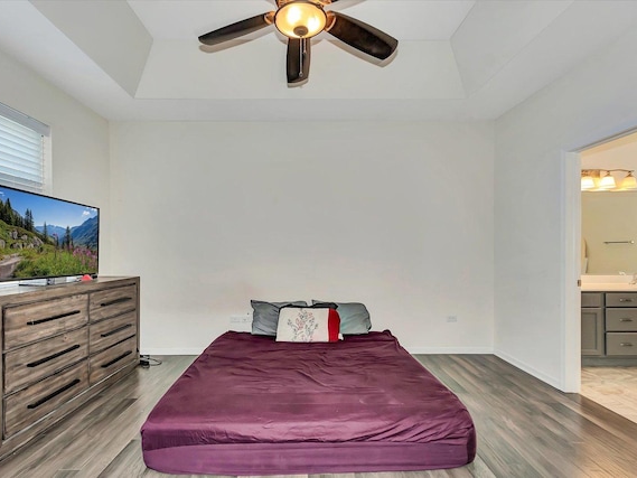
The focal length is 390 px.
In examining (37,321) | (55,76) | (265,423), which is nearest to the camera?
(265,423)

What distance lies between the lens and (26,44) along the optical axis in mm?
2728

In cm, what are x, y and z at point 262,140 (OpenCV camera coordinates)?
(-65, -115, 453)

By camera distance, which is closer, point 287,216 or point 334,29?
point 334,29

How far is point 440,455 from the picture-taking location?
85.0 inches

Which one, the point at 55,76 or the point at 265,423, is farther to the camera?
the point at 55,76

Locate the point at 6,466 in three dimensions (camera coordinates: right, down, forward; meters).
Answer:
(-1.74, 1.27, 2.13)

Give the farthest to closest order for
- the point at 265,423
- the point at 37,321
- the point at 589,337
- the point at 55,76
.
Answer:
1. the point at 589,337
2. the point at 55,76
3. the point at 37,321
4. the point at 265,423

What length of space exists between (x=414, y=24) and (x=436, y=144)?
147 cm

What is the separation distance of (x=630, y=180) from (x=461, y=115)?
2078mm

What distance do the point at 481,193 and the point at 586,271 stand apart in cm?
151

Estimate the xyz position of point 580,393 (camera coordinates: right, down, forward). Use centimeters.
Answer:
(221, 130, 338)

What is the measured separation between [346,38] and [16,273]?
2673 millimetres

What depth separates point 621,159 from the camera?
4660 mm

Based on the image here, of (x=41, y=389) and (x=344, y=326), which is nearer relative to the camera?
(x=41, y=389)

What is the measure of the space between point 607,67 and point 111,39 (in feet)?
12.5

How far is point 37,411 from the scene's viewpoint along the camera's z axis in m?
2.43

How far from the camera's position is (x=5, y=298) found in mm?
2181

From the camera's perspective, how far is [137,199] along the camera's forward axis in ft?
14.7

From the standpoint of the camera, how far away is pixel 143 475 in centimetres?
205

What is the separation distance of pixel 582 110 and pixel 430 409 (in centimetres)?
271

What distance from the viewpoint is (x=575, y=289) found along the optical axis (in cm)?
347

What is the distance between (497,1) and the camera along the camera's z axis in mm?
2994
